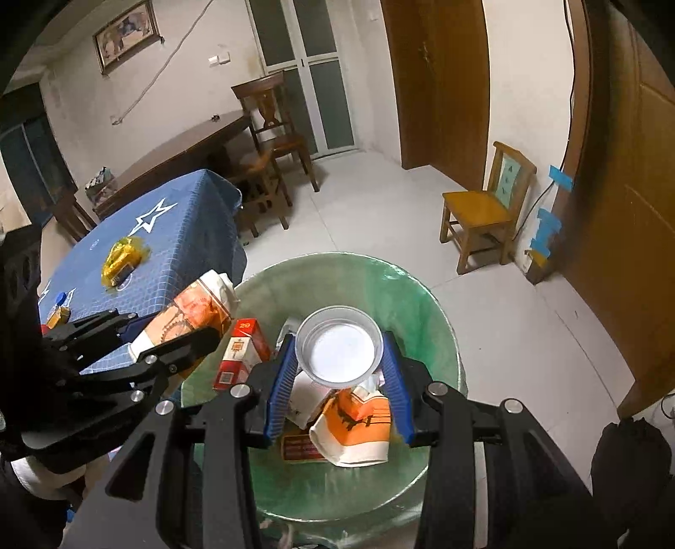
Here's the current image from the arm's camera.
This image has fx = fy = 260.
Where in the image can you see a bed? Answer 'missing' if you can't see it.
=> missing
Locate the bin with one point. Answer 'missing' if you can't see it.
=> (422,321)
Locate the dark wooden table with one point. Answer 'missing' if you can't see it.
=> (176,152)
how far away is the yellow wrapper from the camera in this shot
Answer 'missing' if you can't see it.
=> That's 30.1cm.
